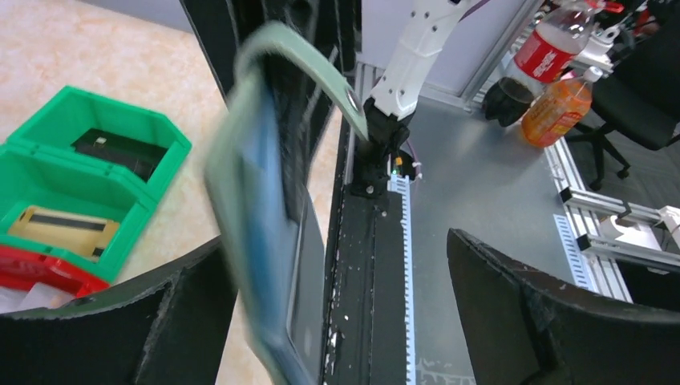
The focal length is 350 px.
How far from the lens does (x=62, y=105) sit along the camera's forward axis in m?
0.483

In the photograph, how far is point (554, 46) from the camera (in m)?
0.700

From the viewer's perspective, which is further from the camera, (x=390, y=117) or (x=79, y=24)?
(x=79, y=24)

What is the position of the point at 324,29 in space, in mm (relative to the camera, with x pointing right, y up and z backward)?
(-9, 67, -142)

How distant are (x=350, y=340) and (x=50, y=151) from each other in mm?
458

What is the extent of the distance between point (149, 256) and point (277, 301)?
443 millimetres

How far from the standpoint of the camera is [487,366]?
0.106m

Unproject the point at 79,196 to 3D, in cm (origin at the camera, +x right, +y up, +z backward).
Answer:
(-37.2, -0.6, -48.0)

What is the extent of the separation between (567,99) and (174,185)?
2.693 ft

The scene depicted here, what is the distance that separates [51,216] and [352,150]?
1.575 feet

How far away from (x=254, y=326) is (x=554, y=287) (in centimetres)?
8.6

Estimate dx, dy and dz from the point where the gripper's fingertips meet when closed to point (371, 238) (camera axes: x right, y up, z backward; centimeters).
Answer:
(4.4, -5.8, -43.4)

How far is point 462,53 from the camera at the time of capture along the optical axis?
81.5 centimetres

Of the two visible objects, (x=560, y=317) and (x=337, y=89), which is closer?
(x=560, y=317)

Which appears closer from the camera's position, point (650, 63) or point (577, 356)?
point (577, 356)

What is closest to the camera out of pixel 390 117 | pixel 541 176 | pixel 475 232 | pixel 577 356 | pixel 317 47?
pixel 577 356

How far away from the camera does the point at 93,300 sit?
74mm

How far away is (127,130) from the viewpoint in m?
0.536

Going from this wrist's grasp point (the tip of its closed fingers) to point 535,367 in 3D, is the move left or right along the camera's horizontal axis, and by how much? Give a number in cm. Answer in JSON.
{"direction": "right", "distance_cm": 4.4}

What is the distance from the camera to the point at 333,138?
70.0 cm

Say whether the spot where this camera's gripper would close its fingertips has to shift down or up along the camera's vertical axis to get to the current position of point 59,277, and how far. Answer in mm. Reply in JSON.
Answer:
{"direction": "down", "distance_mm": 74}

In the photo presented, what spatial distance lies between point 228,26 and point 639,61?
9.497 ft

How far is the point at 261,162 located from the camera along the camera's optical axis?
0.101 m

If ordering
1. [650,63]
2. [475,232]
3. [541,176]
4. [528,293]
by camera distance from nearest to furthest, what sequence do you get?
[528,293] < [475,232] < [541,176] < [650,63]

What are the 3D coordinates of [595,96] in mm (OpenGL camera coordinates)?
(1496, 574, -2051)

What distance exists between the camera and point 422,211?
650 mm

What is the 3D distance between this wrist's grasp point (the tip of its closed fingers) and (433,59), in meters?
0.414
